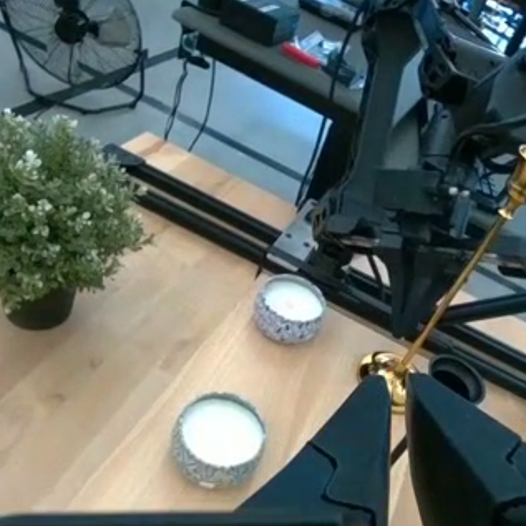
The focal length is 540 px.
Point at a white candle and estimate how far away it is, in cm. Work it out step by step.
Pixel: (223, 425)
Endpoints: (183, 433), (264, 433)
Span in the image = 264 − 183 = 81 px
Actual span ≈ 5.4 cm
Distance from the camera = focal length × actual span / span in the image = 540 × 5.4 / 81 = 36.0 cm
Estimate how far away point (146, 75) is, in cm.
287.9
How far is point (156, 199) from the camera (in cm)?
78.9
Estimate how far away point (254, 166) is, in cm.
261.1
